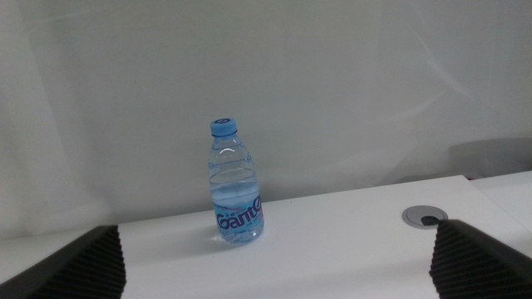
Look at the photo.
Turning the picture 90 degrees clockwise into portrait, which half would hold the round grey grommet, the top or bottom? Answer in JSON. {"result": "bottom"}
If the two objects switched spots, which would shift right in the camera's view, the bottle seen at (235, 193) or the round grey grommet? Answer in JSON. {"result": "the bottle"}
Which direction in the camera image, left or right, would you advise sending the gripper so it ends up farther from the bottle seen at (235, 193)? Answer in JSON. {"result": "right"}
